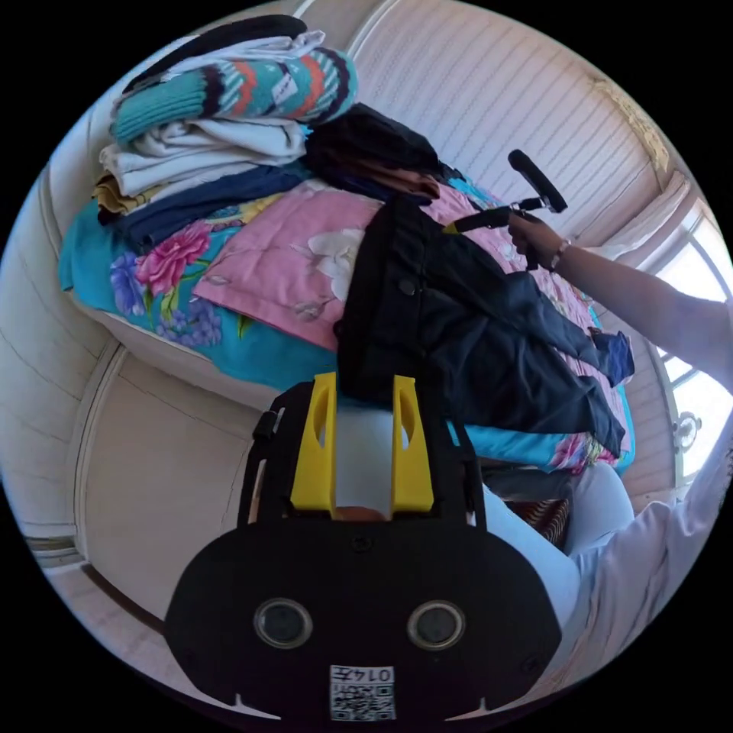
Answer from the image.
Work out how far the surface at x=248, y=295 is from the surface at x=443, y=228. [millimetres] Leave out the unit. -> 336
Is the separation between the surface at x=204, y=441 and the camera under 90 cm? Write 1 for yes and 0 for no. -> 1
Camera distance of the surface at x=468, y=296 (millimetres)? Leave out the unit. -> 250
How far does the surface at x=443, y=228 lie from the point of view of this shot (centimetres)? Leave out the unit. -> 31.8
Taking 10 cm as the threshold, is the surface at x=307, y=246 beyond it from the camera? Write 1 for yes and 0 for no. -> 1
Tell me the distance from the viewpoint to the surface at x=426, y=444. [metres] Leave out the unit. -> 0.080
